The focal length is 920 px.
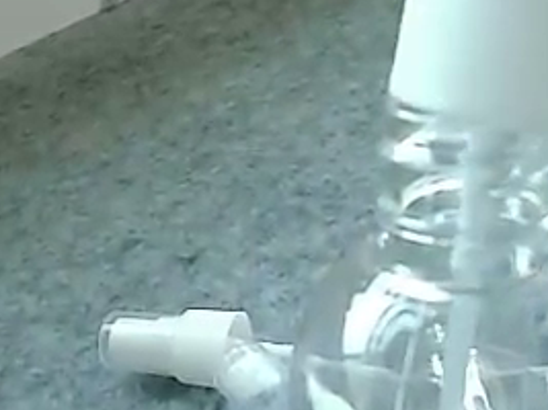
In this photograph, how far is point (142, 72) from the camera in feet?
1.448

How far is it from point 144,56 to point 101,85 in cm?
2.7

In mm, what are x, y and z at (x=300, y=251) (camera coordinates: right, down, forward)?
(9, 16, 312)

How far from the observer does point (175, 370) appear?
0.869ft

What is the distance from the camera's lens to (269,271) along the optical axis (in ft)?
1.007

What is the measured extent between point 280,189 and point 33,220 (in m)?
0.097

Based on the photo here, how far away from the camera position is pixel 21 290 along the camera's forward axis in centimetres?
33.1

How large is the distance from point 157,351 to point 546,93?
0.189 metres

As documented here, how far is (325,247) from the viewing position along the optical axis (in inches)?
12.23

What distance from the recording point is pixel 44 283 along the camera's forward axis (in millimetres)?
332

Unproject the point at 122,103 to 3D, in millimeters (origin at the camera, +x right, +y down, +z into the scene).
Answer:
(-67, -45, 423)

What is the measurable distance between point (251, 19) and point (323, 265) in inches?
7.63

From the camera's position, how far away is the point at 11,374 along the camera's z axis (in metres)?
0.298

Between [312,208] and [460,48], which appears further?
[312,208]

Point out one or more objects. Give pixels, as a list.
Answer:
- clear bottle [460, 384]

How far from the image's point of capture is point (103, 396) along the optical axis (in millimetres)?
280
